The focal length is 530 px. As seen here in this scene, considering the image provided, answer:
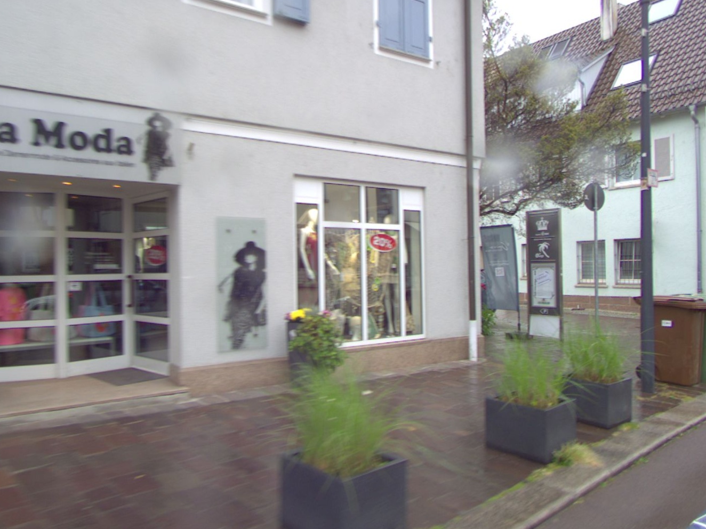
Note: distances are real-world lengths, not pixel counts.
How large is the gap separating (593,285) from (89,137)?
59.7ft

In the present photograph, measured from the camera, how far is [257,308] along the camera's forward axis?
20.1 ft

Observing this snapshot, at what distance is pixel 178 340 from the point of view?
575 centimetres

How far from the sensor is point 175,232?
5762 millimetres

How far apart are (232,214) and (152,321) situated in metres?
1.69

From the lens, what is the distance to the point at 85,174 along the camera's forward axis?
4.97m

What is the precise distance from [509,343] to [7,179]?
28.2ft

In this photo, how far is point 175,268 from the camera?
5.78 metres

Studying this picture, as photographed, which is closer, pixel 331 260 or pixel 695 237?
pixel 331 260

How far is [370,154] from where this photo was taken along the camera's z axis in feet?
23.8

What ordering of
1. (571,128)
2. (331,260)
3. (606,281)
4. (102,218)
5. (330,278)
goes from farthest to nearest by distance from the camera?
1. (606,281)
2. (102,218)
3. (571,128)
4. (330,278)
5. (331,260)

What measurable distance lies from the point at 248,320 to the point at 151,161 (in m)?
2.05

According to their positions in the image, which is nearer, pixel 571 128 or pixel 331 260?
pixel 331 260

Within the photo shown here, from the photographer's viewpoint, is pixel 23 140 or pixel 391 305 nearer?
pixel 23 140

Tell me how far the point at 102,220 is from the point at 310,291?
8.24m

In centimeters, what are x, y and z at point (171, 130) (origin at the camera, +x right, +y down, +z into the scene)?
(-195, -139, 548)

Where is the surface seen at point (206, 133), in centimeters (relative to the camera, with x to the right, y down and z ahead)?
(-165, -141, 579)

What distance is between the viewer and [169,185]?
5.73 m

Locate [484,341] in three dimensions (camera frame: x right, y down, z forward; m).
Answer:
(2.45, 1.40, 10.38)

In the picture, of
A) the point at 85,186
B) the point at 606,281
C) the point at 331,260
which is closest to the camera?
the point at 85,186

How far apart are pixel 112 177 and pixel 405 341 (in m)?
4.44

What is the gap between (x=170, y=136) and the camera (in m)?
5.48

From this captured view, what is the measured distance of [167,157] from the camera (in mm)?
5469
